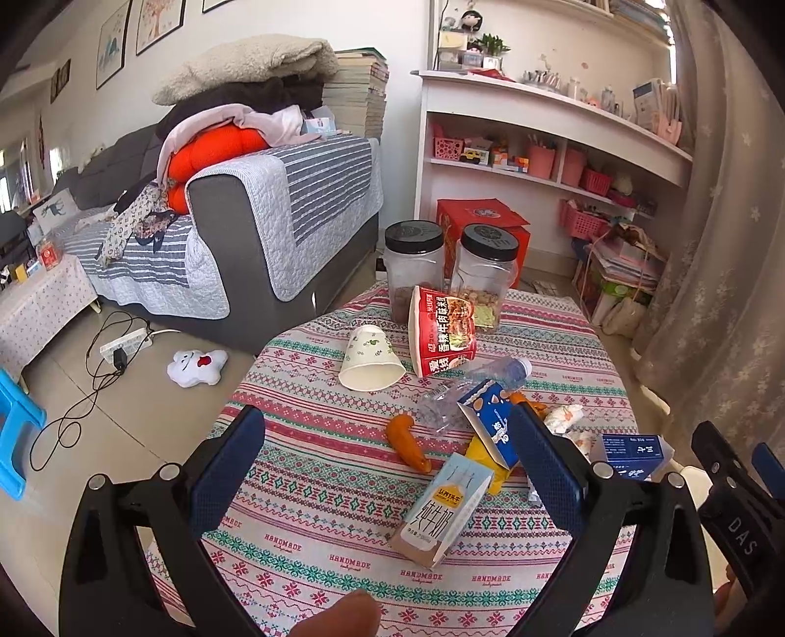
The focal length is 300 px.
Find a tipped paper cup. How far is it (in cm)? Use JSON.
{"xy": [369, 360], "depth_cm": 38.1}
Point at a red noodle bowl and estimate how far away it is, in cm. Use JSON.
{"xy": [444, 331], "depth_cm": 40.1}
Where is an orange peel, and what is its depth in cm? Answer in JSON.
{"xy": [406, 444], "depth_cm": 32.3}
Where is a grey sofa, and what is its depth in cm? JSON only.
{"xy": [236, 235], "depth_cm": 52.4}
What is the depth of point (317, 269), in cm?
76.6
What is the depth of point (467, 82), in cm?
58.0
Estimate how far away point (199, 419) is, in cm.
61.5
